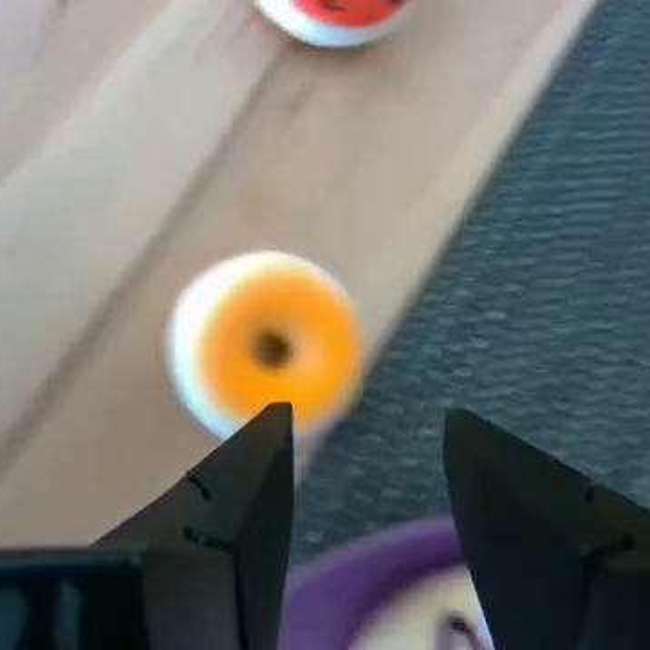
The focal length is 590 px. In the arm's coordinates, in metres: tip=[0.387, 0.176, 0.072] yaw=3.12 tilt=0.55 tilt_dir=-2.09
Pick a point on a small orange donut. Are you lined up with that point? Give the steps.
Small orange donut: pixel (266, 343)
Spot straight below the gripper: (318, 426)
Offset right in the picture: about -0.013 m
Offset up in the picture: about 0.022 m
Picture right, in the arm's axes = (cos(yaw), sin(yaw)) = (cos(3.12), sin(3.12)) = (-1.000, 0.022)
Picture up, in the arm's axes = (-sin(yaw), cos(yaw)) = (-0.022, -1.000)
Move = offset right * picture right + offset up * picture up = -0.013 * (-1.000, 0.022) + 0.022 * (-0.022, -1.000) = (0.013, -0.022) m
Goal = tip + move = (0.387, 0.176) + (0.013, -0.022) = (0.400, 0.154) m
Length of the move = sqrt(0.013^2 + (-0.022)^2) = 0.026 m
Lined up (within 0.02 m)? 0.026 >= 0.02, so no
